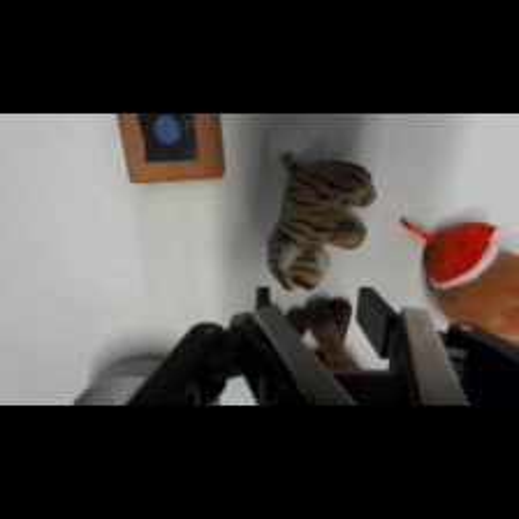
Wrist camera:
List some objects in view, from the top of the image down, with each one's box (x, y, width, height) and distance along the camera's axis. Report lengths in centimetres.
1. striped tiger plush toy: [269, 155, 106, 135]; 25.9 cm
2. brown toy with santa hat: [403, 220, 116, 123]; 28.0 cm

